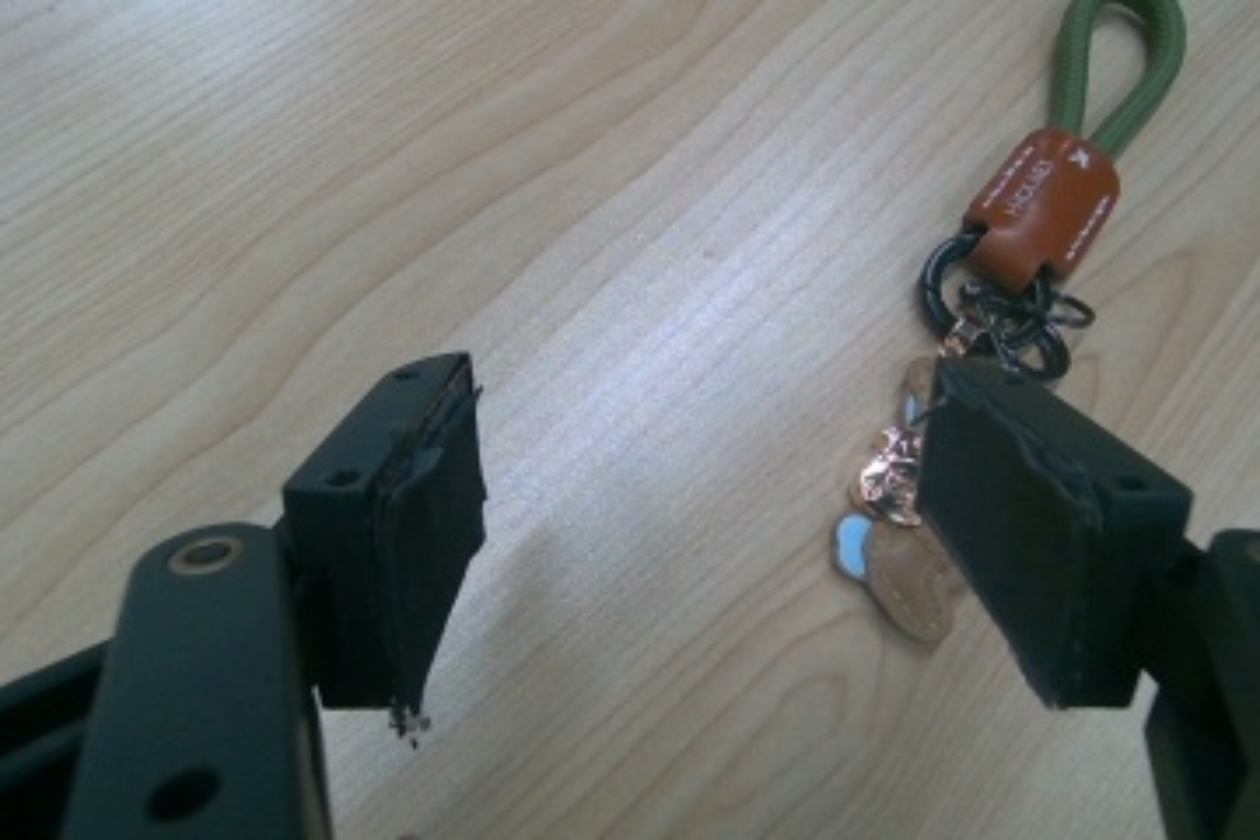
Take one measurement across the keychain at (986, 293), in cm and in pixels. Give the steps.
Real size ≈ 3.2 cm
Edge pixels: (925, 264), (1061, 328)
Apparent size = √((1061 - 925)² + (328 - 264)²) = 150 px
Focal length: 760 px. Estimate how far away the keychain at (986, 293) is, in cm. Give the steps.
Distance from the camera = focal length · real size / apparent size = 760 · 3.2 / 150 = 16.2 cm
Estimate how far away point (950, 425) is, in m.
0.103
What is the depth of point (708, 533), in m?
0.145
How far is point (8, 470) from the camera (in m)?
0.141
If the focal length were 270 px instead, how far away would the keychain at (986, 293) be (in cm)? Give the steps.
Distance from the camera = focal length · real size / apparent size = 270 · 3.2 / 150 = 5.8 cm
